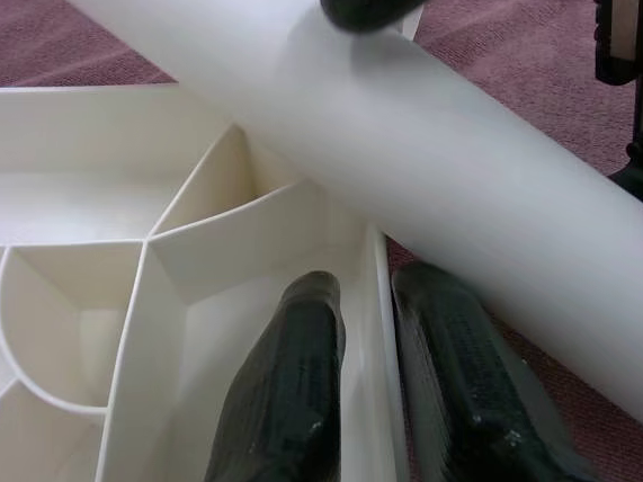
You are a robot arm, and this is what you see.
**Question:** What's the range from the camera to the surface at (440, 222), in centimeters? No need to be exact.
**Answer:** Approx. 9 cm

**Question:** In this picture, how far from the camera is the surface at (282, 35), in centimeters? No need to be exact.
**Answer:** Approx. 9 cm

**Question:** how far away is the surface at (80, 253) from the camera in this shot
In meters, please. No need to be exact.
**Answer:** Approx. 0.12 m

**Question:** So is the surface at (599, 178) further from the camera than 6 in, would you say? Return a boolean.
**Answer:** False

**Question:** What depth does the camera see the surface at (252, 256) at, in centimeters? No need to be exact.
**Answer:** Approx. 13 cm

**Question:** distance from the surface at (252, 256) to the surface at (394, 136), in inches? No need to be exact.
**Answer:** Approx. 2 in

